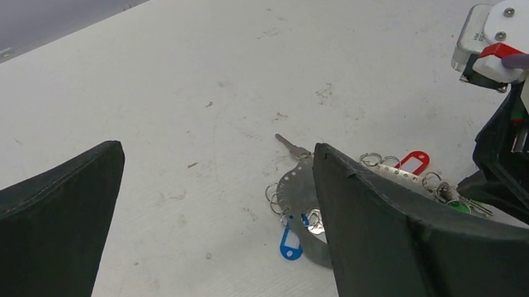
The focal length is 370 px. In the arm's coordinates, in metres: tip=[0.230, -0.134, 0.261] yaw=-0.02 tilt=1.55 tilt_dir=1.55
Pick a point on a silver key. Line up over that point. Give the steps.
Silver key: at (298, 151)
Spot straight below the gripper: (262, 290)
Offset right in the image ≈ 0.049 m
Offset up in the image ≈ 0.149 m
Image right, in the arm's axes = (cos(yaw), sin(yaw)) = (cos(-0.02), sin(-0.02)) = (1.000, -0.020)
Image up, in the arm's axes = (-sin(yaw), cos(yaw)) = (0.020, 1.000)
Move = offset right × image right + offset up × image up = 0.049 × (1.000, -0.020) + 0.149 × (0.020, 1.000) = (0.052, 0.148) m
Goal = tip + move = (0.230, -0.134) + (0.052, 0.148) = (0.282, 0.014) m
Distance to move = √(0.052² + 0.148²) = 0.157 m
Lined up before moving (within 0.02 m)? 0.157 ≥ 0.02, so no
